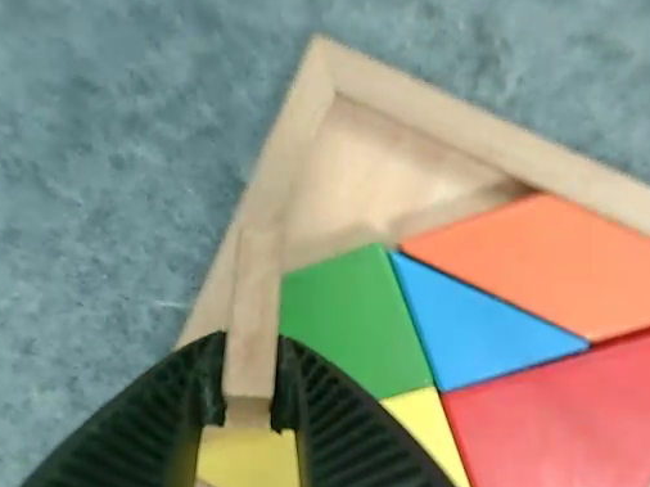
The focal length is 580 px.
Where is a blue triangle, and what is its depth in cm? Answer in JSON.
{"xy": [474, 327], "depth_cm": 13.2}
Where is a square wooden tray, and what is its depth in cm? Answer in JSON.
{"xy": [301, 103], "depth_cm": 13.7}
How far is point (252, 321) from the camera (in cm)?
11.7
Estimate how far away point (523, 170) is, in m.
0.130
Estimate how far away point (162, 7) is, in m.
0.148
